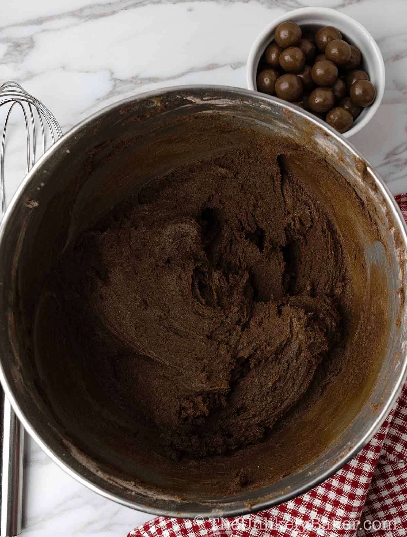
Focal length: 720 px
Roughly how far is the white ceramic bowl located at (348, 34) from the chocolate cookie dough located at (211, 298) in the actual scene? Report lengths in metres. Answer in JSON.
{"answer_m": 0.206}
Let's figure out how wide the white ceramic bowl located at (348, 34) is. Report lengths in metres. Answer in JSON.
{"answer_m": 0.087}
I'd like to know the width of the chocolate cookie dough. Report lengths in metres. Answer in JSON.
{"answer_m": 0.181}
